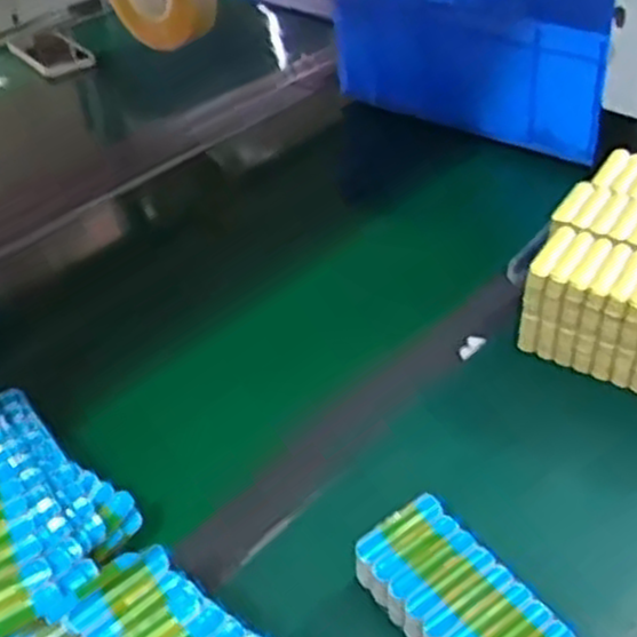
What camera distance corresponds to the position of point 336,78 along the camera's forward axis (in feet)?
3.57

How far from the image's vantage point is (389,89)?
3.410 feet

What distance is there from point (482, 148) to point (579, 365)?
1.307 feet

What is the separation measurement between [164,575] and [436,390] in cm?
29.7

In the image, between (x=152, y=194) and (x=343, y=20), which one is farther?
(x=152, y=194)

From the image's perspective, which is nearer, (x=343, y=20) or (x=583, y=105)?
(x=583, y=105)

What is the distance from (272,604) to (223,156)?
70.8 cm

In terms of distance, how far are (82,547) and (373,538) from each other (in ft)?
0.58

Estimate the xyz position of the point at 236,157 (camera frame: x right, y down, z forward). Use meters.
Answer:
(-0.107, -0.211, 1.135)

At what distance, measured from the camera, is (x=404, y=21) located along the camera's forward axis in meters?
1.00

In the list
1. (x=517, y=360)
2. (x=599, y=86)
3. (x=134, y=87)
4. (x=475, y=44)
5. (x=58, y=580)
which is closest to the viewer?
(x=58, y=580)

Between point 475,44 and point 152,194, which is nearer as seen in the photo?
point 475,44

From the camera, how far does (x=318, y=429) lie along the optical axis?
74.0 cm

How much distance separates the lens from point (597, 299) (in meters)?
0.64

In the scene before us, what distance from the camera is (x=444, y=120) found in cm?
101.9

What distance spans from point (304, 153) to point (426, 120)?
0.544 ft

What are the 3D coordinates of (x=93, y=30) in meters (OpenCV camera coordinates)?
(-0.372, -0.476, 1.435)

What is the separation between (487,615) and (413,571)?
0.05 m

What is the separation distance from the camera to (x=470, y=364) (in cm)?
71.0

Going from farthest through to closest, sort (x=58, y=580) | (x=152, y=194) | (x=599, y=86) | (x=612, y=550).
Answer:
1. (x=152, y=194)
2. (x=599, y=86)
3. (x=612, y=550)
4. (x=58, y=580)

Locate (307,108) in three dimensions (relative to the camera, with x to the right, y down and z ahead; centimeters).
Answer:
(-1.4, -26.7, 109.4)

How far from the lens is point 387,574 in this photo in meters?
0.53

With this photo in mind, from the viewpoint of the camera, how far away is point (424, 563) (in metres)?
0.53
